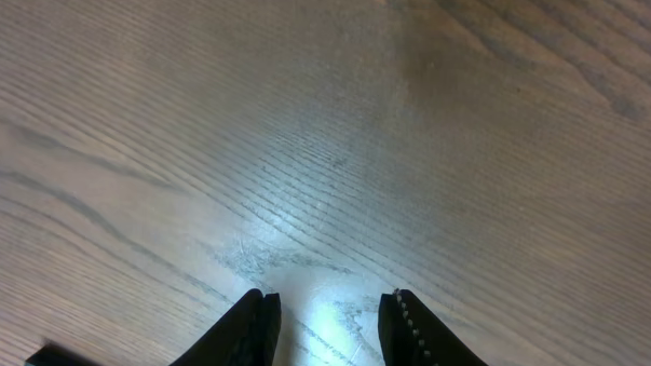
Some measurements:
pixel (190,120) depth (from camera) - 262 millimetres
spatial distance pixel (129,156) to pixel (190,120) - 60 millimetres
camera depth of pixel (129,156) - 275 millimetres
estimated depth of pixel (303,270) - 277 millimetres
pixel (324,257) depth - 273 millimetres
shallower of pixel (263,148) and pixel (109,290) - pixel (263,148)
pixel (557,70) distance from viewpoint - 223 millimetres
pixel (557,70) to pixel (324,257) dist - 205 millimetres
